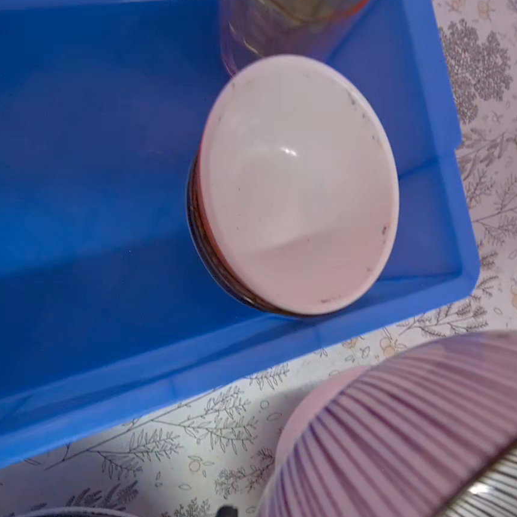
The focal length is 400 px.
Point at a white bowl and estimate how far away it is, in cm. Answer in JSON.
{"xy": [297, 187], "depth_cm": 23.7}
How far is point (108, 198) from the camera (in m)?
0.26
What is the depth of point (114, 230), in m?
0.26
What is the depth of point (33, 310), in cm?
24.8
